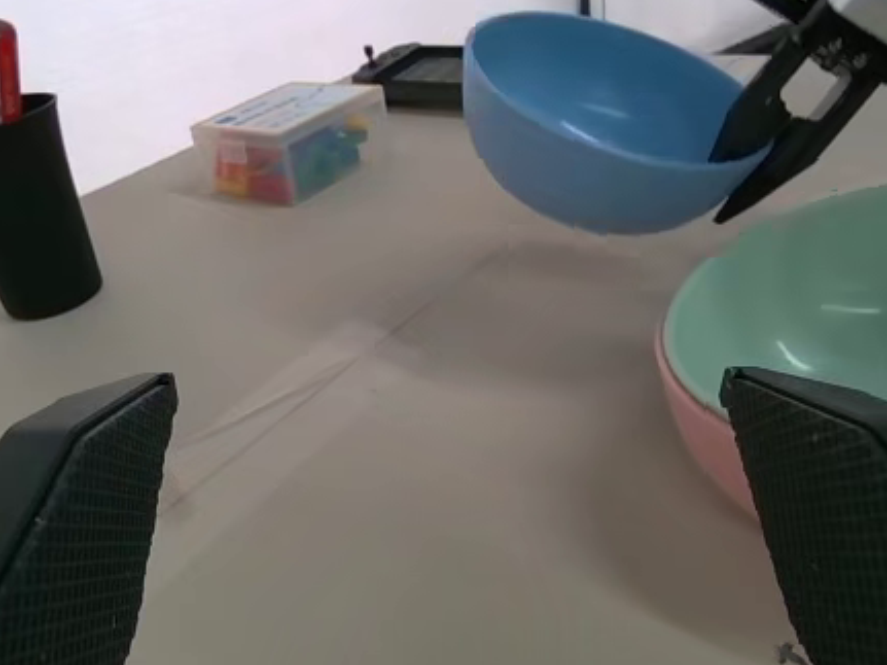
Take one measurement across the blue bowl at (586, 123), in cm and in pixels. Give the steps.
Actual size ≈ 11.9 cm
Edges: (463, 88), (752, 170)
Size in pixels = √((752 - 463)² + (170 - 88)²) = 300 px
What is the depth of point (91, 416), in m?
0.080
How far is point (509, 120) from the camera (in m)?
0.312
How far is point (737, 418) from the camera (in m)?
0.101
